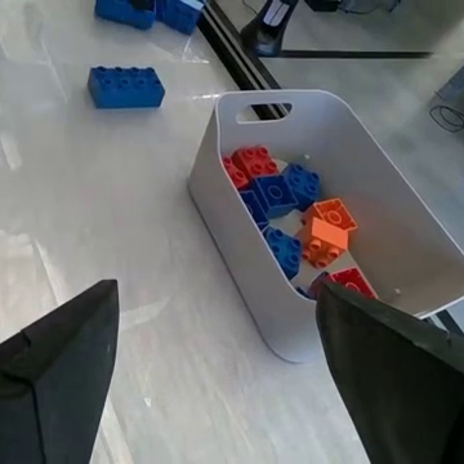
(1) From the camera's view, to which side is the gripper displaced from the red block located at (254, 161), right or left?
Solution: left
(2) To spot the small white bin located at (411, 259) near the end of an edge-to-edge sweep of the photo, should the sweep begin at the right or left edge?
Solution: left
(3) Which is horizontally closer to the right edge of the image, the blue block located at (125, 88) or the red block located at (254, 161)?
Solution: the red block
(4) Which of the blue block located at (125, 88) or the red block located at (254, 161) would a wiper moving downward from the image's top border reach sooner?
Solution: the blue block
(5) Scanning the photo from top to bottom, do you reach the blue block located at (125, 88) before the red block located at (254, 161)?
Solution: yes
